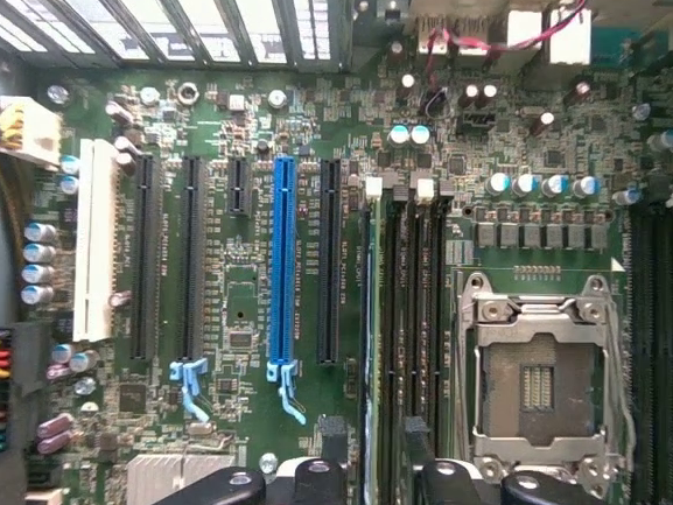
From where this photo was taken, how far away is the ram @ x=374, y=327? Answer in centimetres. -> 19.8 centimeters.
How far from the camera would you say the motherboard @ x=240, y=292 is? Answer in centimetres. -> 21.0 centimeters.
Tell me the distance between the camera and the point at x=284, y=120. Answer in centimetres. -> 21.5 centimeters.
